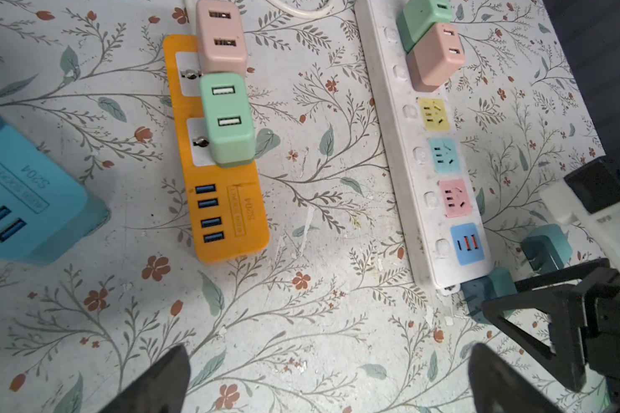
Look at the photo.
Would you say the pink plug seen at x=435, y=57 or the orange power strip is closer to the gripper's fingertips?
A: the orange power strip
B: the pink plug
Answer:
A
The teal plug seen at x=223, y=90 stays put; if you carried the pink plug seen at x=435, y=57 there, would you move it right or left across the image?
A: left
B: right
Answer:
A
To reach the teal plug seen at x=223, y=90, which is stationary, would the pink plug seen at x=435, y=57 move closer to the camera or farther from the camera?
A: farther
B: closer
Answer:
B
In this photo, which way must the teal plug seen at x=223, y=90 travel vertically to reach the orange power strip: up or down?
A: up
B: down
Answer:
B
